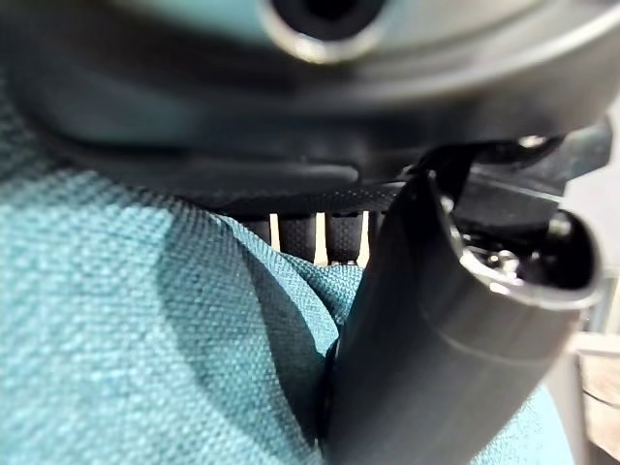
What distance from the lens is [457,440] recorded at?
0.076m

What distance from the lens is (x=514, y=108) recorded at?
0.173ft

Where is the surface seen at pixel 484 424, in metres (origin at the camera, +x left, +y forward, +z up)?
(-0.040, 0.073, -0.045)

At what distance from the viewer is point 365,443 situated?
8.2cm

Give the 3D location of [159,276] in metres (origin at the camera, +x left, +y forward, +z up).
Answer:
(0.035, 0.063, -0.007)

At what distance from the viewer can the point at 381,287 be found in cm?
7.4

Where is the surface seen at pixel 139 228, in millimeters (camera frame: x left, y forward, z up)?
(40, 63, 3)

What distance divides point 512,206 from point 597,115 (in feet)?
0.069

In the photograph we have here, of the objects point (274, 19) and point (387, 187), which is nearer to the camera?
point (274, 19)

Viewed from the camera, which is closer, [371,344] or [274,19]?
[274,19]

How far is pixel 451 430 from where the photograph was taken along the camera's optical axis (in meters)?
0.075

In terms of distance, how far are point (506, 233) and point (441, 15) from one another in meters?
0.046

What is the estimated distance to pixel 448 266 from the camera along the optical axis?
0.059 m

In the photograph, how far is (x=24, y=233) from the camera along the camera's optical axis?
4.9 centimetres

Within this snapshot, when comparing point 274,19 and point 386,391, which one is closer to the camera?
point 274,19

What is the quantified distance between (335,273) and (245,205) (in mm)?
47

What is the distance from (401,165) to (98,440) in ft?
0.247

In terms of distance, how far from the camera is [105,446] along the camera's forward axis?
0.045 metres

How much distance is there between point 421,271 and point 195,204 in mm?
60

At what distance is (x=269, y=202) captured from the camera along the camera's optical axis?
0.091 metres

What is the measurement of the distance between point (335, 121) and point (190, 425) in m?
0.066
